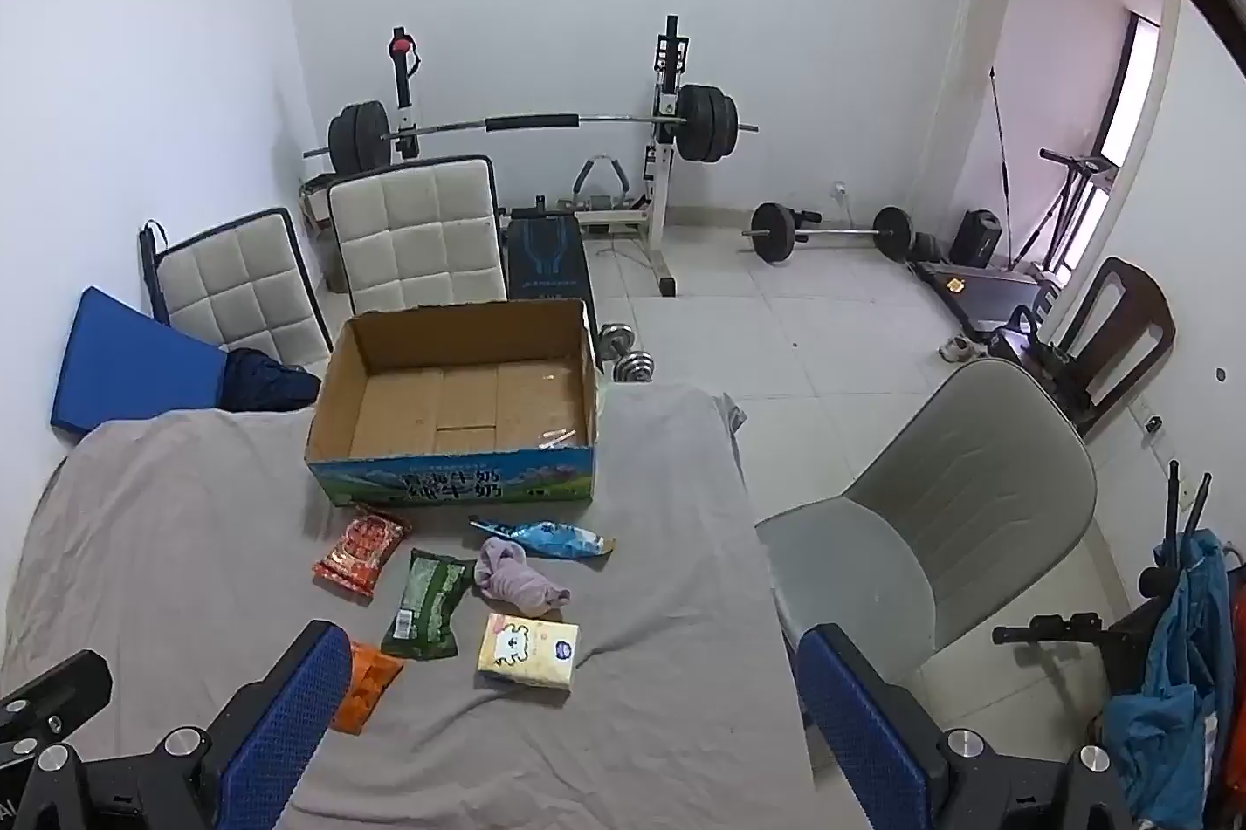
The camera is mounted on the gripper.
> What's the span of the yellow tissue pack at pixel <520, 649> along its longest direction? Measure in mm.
Looks like 94 mm.
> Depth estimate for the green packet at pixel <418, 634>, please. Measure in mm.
It's about 540 mm away.
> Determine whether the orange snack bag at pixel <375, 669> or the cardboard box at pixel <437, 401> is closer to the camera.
The closer one is the orange snack bag.
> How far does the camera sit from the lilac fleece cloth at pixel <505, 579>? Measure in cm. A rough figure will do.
Its depth is about 58 cm.
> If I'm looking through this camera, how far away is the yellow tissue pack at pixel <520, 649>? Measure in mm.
That's 519 mm.
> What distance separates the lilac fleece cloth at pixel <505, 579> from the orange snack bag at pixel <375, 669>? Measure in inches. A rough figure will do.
Somewhere around 7 in.
